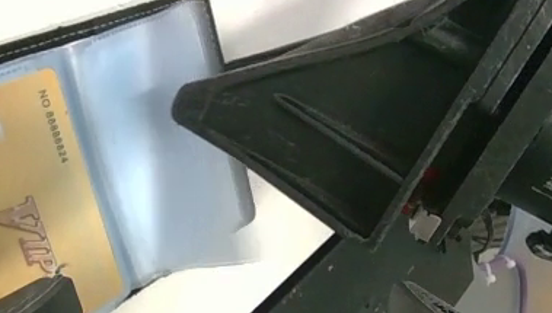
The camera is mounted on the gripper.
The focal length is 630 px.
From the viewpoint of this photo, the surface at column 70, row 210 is 21 cm away.
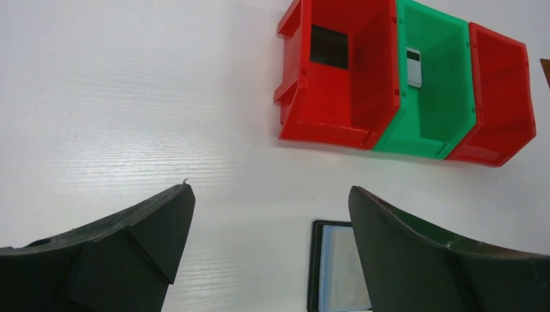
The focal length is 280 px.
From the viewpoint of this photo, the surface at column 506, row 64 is 43 cm away.
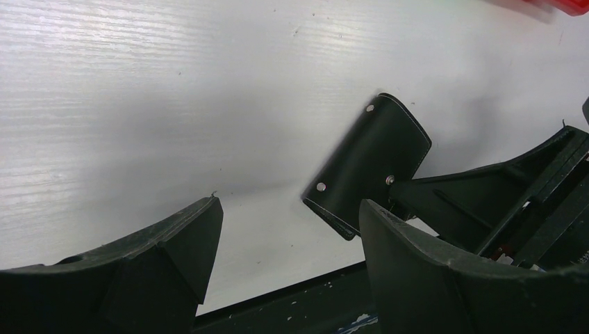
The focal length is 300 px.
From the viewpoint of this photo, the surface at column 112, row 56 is 16 cm away.
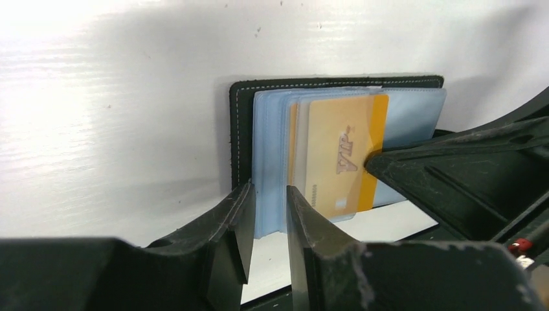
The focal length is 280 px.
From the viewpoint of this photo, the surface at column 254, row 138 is 15 cm away.
